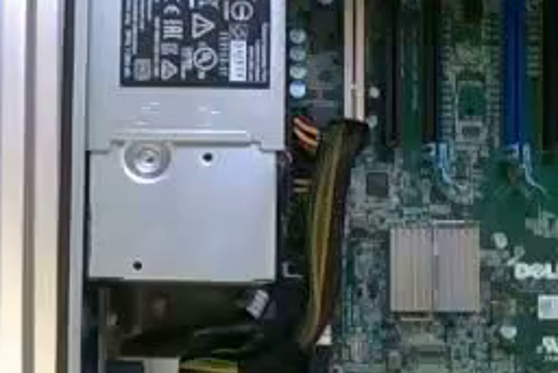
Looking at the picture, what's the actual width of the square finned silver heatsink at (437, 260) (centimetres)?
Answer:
4.3 centimetres.
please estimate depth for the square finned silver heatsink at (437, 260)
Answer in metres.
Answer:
0.418 metres.
